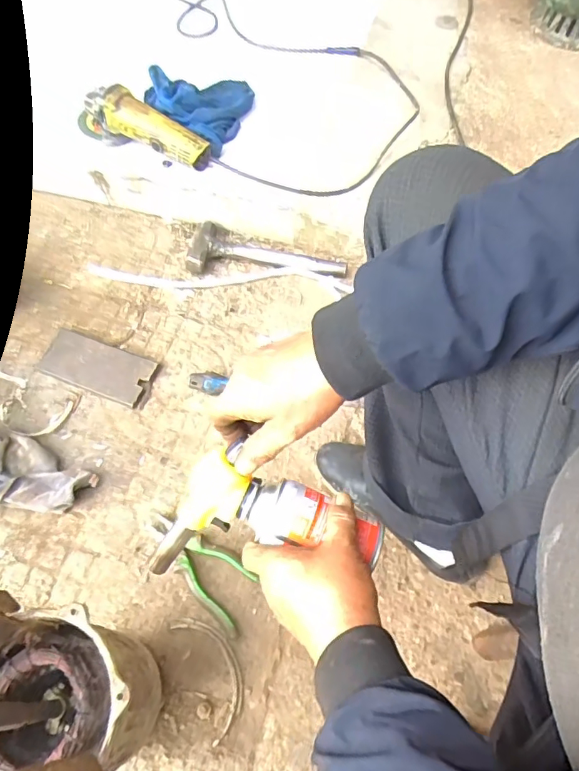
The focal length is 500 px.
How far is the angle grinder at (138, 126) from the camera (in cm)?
93.4
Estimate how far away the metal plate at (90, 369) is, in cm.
85.0
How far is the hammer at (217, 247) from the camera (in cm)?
92.5
